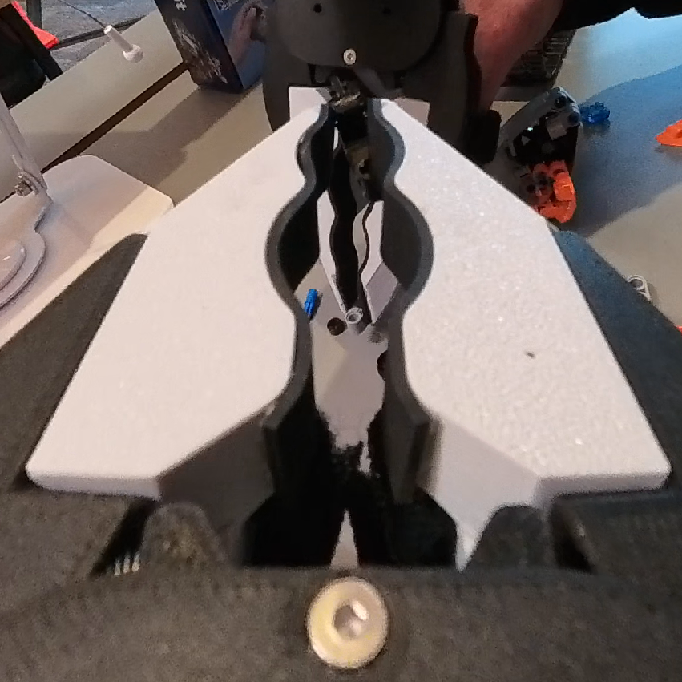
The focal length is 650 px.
the point at (530, 259) distance to camera: 9cm
3D dist the point at (438, 563) to the point at (530, 259): 16cm
closer to camera (the point at (330, 246) vs the point at (438, 563)): the point at (438, 563)
range to the point at (335, 499): 25cm
the point at (453, 59) depth (from camera): 21cm
